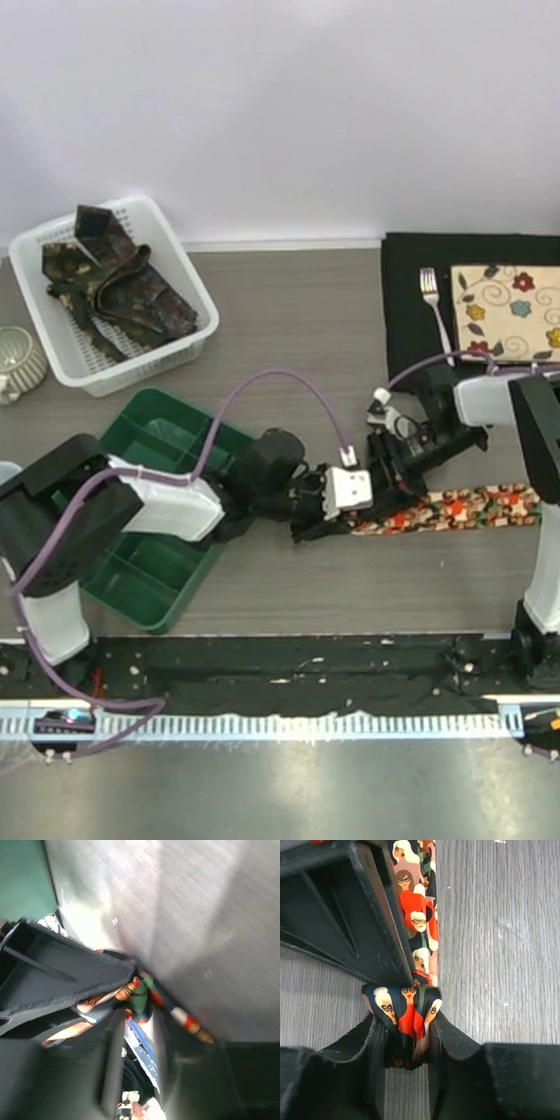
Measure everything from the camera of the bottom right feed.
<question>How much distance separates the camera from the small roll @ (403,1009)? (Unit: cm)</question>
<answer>10.8 cm</answer>
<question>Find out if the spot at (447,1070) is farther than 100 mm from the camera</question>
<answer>No</answer>
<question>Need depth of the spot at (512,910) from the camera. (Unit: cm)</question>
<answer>16.7 cm</answer>
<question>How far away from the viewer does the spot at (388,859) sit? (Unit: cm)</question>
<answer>10.7 cm</answer>
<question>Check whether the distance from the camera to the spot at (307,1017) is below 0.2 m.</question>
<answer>Yes</answer>
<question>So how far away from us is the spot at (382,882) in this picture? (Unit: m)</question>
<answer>0.105 m</answer>
